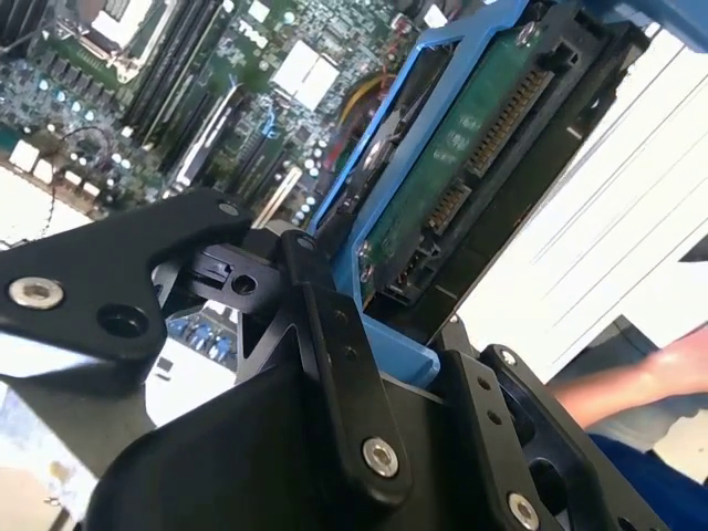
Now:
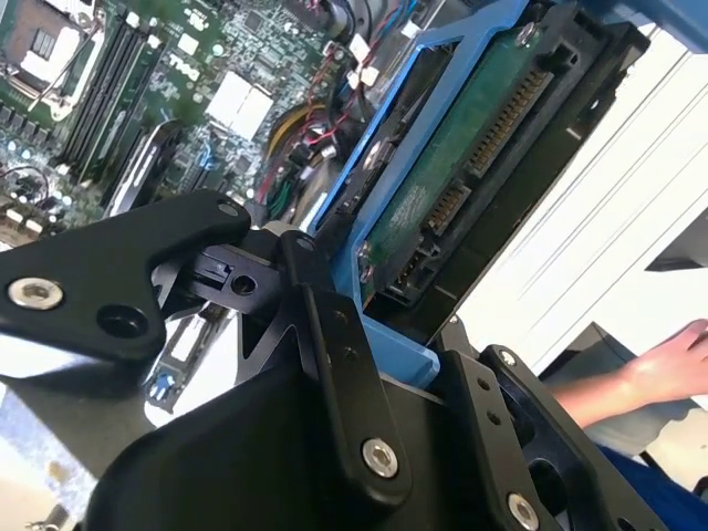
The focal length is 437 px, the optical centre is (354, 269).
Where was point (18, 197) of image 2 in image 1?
[78, 159]
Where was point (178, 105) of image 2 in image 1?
[243, 72]
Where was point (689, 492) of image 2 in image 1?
[699, 485]
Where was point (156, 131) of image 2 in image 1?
[231, 93]
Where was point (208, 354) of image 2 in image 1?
hidden
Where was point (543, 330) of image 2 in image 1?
[578, 315]
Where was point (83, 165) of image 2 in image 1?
[146, 128]
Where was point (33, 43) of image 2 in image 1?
[106, 3]
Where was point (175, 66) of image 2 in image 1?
[244, 33]
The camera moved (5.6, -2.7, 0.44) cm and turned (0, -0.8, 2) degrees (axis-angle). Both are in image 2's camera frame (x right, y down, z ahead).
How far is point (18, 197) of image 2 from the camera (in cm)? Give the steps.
Match in image 1: (78, 159)
Lens distortion: small
With the camera's turn undone = (78, 159) rotated by (0, 0.8, -2) degrees = (83, 169)
Shift in x = 83 - 18 = 65 px
Pixels from centre = 83 - 354 = -271 px
Depth = (focal length * move right - pixels from centre * move ahead) / shift = (437 * 5.6 - (-271) * 0.44) / 65 = (2447.2 - (-119.24)) / 65 = 2566.44 / 65 = 39.5 cm
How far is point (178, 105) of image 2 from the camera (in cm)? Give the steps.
Match in image 1: (243, 72)
Lens distortion: small
With the camera's turn undone = (243, 72) rotated by (0, 0.8, -2) degrees = (243, 77)
Shift in x = 243 - 178 = 65 px
Pixels from centre = 243 - 354 = -111 px
Depth = (focal length * move right - pixels from centre * move ahead) / shift = (437 * 5.6 - (-111) * 0.44) / 65 = (2447.2 - (-48.84)) / 65 = 2496.04 / 65 = 38.4 cm
